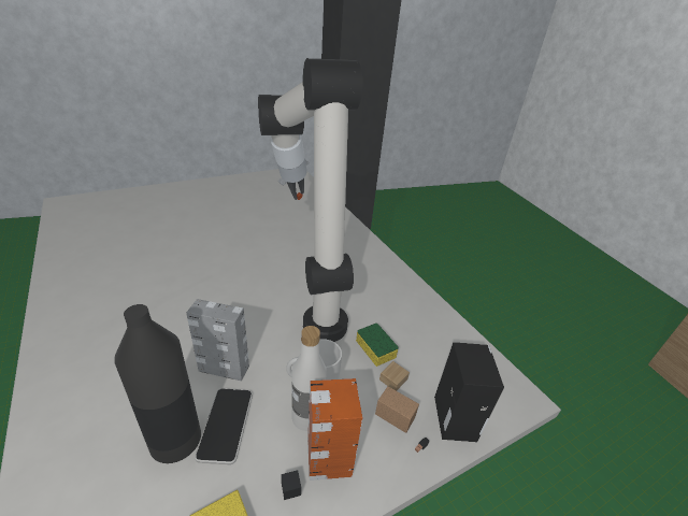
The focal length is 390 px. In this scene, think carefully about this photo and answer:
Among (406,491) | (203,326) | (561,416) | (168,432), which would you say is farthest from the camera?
(561,416)

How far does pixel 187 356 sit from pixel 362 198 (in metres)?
1.975

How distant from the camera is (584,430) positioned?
1.644 m

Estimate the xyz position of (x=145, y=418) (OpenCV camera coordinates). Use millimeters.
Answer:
(-301, 244, 593)

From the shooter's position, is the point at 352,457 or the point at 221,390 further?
the point at 221,390

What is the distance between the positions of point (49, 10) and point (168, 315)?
7.222 ft

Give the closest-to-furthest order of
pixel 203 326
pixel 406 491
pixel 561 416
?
1. pixel 406 491
2. pixel 203 326
3. pixel 561 416

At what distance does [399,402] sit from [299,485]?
0.231m

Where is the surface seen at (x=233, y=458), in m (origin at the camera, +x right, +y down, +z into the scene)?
(-0.190, 0.346, 0.676)

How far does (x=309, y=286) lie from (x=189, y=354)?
0.992 ft

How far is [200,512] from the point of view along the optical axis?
1.928 ft

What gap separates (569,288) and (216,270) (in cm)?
223.4

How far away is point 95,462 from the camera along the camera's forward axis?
2.166 ft

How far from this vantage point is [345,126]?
714mm

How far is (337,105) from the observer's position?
68.5 centimetres

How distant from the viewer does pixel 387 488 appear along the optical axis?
0.662m

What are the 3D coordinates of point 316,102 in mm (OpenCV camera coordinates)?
(-47, -268, 675)

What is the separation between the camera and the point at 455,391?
2.257 feet

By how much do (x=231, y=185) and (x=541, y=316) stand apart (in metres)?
1.809

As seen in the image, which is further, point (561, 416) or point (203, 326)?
point (561, 416)

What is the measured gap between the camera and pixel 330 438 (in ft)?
1.948

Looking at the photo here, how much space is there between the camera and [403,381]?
0.831 meters

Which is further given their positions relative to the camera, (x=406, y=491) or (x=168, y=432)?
(x=406, y=491)
